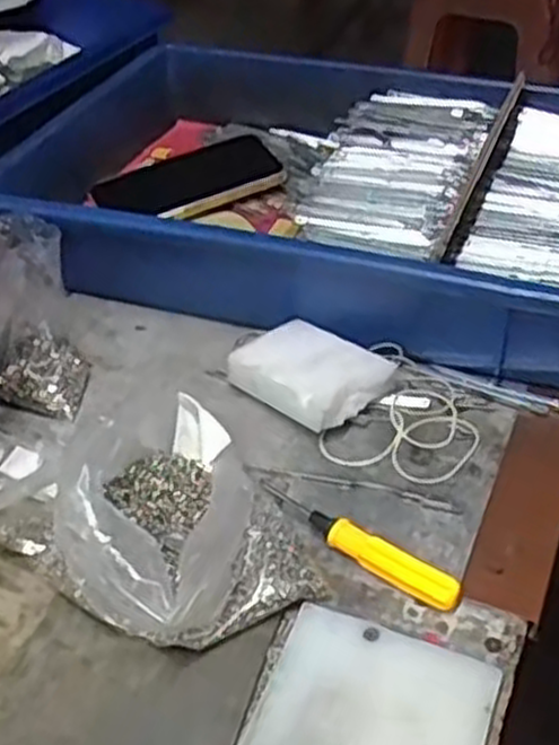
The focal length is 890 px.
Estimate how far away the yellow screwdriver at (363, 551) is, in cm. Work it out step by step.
Edges: (261, 486), (462, 594)
Physical size parallel to the image plane: about 11.3 cm
Apparent size = sqrt((462 - 261)^2 + (594 - 486)^2) = 228 px
Distance from the camera = focal length * physical size / apparent size = 890 * 11.3 / 228 = 44.1 cm
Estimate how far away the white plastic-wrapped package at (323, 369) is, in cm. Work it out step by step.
Edges: (240, 345), (368, 405)
Physical size parallel to the image plane: about 8.4 cm
Apparent size = sqrt((368 - 240)^2 + (405 - 345)^2) = 141 px
Distance from the camera = focal length * physical size / apparent size = 890 * 8.4 / 141 = 53.0 cm
